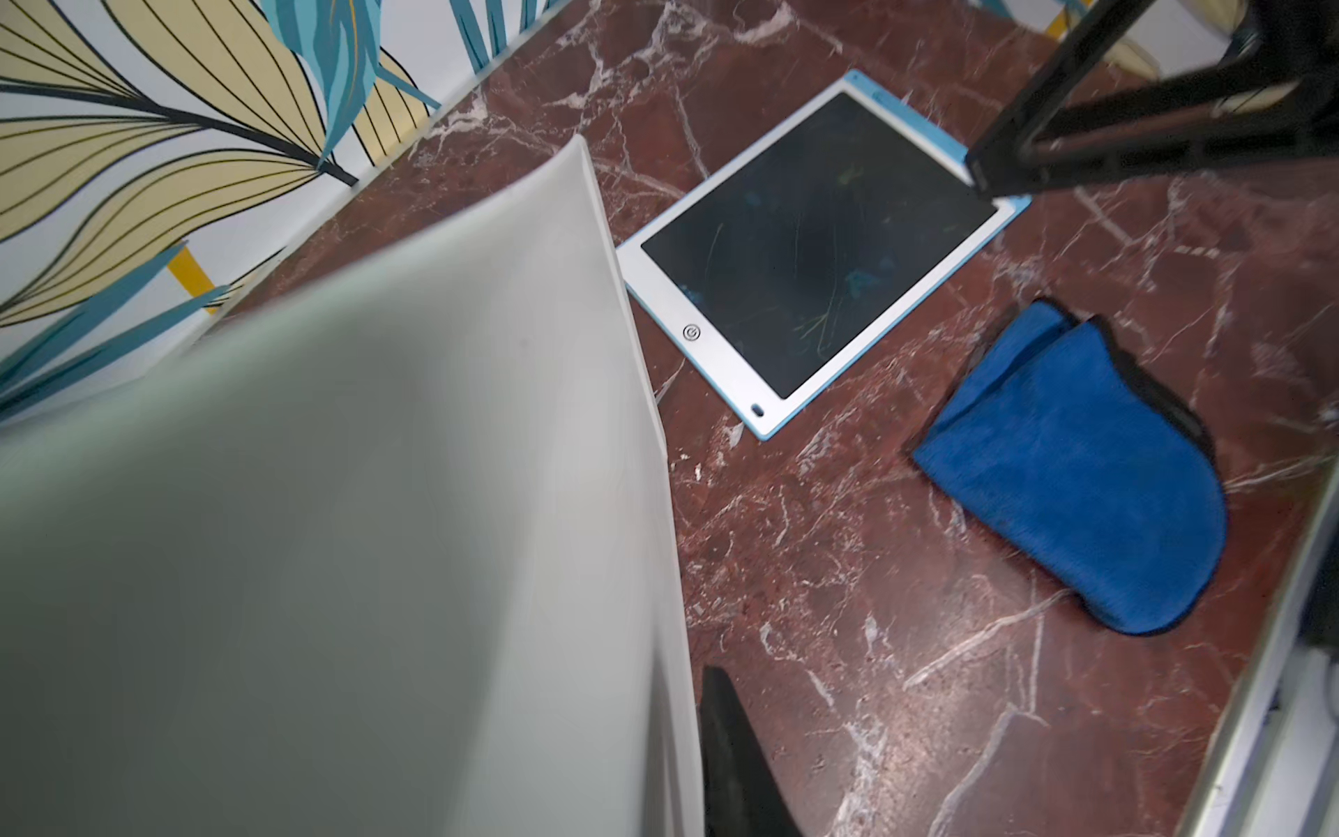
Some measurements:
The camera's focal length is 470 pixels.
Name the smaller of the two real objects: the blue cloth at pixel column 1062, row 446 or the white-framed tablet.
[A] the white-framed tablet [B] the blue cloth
B
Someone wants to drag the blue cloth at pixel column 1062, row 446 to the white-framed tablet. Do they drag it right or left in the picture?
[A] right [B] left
B
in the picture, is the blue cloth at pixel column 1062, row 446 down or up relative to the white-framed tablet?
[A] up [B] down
B
